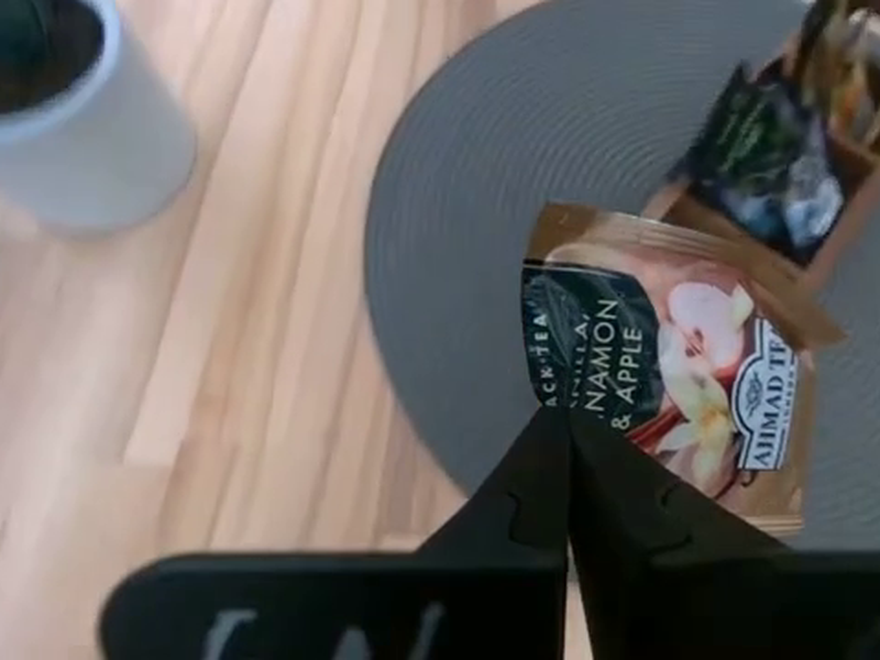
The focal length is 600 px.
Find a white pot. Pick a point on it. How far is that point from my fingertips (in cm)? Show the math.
Where the fingertips would meet: pixel (567, 439), depth ≈ 11.0 cm
White pot: pixel (87, 156), depth ≈ 25.6 cm
Ahead = object depth − fingertip depth = 25.6 − 11.0 = 14.6 cm
Right of the fingertips ≈ -19.5 cm
Down from the fingertips ≈ -9.7 cm
Straight-line distance = √(ahead² + right² + down²) = √(14.6² + (-19.5)² + (-9.7)²) = 26.2 cm
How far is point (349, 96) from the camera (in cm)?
33.5
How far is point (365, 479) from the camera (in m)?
0.26
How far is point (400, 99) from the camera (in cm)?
33.5
